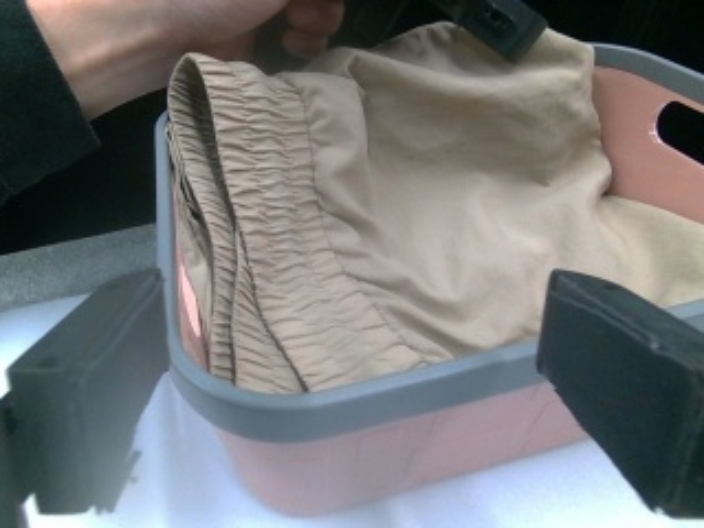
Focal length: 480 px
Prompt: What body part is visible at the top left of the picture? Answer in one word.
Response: Hand

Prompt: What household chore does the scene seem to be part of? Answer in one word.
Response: Laundry

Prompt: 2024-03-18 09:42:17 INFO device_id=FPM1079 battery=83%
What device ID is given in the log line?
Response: FPM1079

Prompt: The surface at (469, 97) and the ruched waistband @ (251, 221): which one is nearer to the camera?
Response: ruched waistband @ (251, 221)

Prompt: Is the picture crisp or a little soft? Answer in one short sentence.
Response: The picture is a little soft and grainy.

